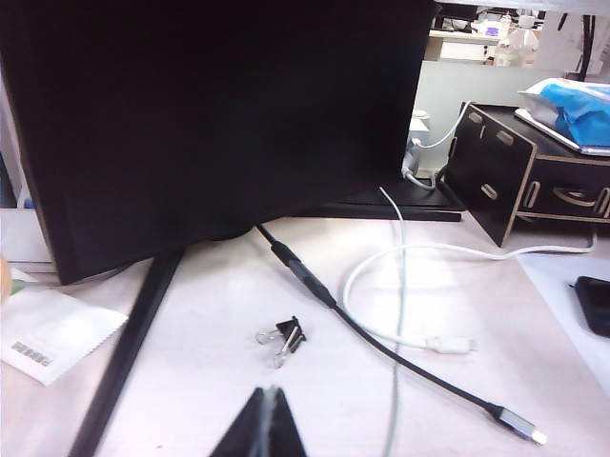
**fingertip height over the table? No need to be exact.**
The tips are 0.16 meters up.

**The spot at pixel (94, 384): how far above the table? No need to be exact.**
It's 0.00 meters up.

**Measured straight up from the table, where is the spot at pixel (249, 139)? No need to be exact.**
Its height is 0.13 meters.

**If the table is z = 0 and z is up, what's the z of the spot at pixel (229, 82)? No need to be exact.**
Its height is 0.18 meters.

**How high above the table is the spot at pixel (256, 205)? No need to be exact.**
Its height is 0.06 meters.

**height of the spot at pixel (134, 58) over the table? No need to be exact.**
Its height is 0.19 meters.

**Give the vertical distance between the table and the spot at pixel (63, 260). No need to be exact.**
Its height is 0.07 meters.

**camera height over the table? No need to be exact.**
The camera is at 0.24 meters.

